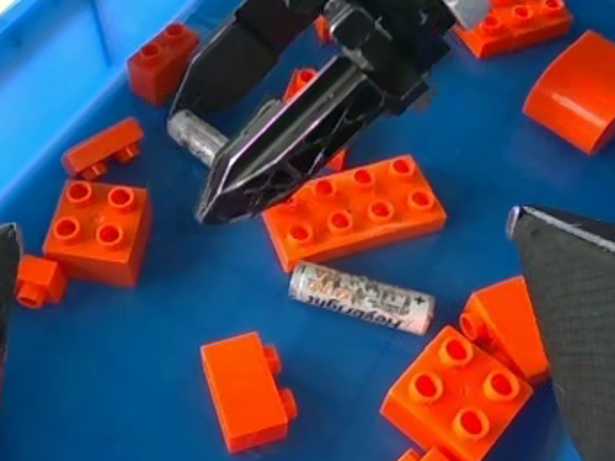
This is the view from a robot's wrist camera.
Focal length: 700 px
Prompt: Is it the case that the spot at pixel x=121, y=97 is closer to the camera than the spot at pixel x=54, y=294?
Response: No

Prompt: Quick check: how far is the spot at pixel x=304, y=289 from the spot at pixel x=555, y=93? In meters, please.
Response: 0.118

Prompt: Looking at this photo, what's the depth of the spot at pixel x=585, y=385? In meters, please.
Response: 0.088

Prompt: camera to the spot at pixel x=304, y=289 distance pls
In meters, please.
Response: 0.228

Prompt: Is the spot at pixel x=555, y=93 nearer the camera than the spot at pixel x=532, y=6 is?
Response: Yes

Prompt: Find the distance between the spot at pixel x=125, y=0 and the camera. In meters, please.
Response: 0.271

